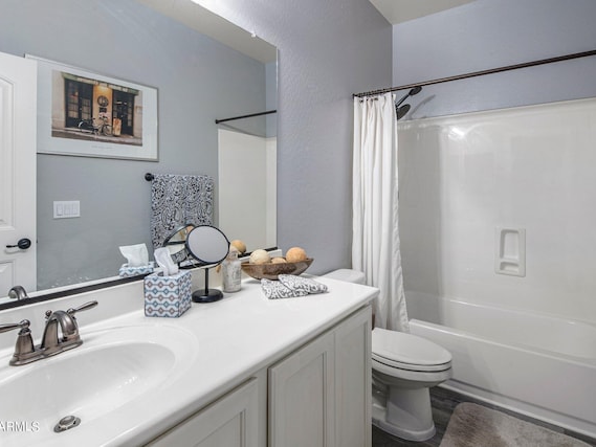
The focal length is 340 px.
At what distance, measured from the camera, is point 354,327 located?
124 cm

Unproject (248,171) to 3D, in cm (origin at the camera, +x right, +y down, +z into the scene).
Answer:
(-23, -24, 159)

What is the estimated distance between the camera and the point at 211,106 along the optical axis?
139 centimetres

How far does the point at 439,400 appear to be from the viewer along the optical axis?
2037mm

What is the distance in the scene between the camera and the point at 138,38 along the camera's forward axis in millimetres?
1135

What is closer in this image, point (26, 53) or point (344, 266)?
point (26, 53)

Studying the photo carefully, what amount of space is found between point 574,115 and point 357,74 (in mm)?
1476

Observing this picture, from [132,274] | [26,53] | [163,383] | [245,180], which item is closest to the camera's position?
[163,383]

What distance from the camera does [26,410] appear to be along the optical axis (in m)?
0.73

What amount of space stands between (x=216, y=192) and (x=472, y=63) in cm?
238

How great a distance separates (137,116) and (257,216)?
0.69 metres

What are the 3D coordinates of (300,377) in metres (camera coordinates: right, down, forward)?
(0.01, 0.44, 0.98)

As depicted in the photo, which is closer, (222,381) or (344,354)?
(222,381)

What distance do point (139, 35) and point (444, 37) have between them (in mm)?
2522

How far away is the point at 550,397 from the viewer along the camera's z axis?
1789 millimetres

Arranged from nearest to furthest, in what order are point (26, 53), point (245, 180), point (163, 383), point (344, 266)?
1. point (163, 383)
2. point (26, 53)
3. point (245, 180)
4. point (344, 266)

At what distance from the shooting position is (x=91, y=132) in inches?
39.9

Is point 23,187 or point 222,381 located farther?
point 23,187

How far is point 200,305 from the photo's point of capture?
1.19 meters

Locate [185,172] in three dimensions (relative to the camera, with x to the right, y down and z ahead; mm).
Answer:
(-423, -193, 1287)

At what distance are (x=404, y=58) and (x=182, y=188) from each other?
2.51 meters

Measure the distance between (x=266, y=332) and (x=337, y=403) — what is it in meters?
0.42

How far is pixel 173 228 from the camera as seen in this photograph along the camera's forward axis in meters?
1.25
